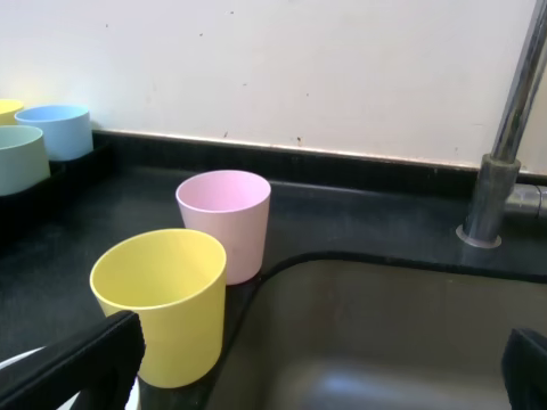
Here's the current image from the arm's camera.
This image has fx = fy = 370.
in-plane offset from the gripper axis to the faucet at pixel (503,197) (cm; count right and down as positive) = (18, 9)
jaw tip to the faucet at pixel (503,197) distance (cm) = 34
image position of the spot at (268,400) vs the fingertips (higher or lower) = lower
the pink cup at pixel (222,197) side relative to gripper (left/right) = left
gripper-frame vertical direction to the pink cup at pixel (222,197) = down
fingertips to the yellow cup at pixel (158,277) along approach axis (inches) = 5
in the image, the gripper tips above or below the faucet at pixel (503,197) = below
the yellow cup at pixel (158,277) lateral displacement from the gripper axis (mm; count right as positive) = -120
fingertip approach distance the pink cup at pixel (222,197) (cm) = 24
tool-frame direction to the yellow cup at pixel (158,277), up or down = down
